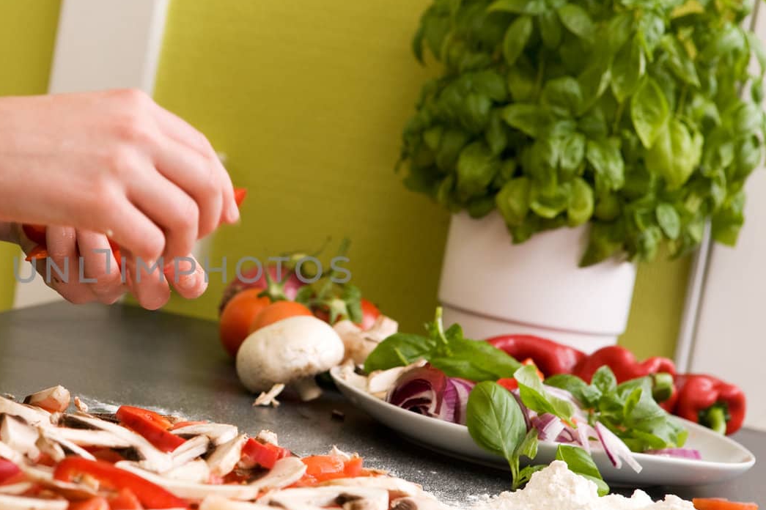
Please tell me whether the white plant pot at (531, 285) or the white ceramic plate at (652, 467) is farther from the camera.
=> The white plant pot.
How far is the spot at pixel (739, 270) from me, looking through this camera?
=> Around 4.5 feet.
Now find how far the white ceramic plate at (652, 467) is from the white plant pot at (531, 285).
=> Around 1.3 feet.
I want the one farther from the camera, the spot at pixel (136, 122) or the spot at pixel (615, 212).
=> The spot at pixel (615, 212).
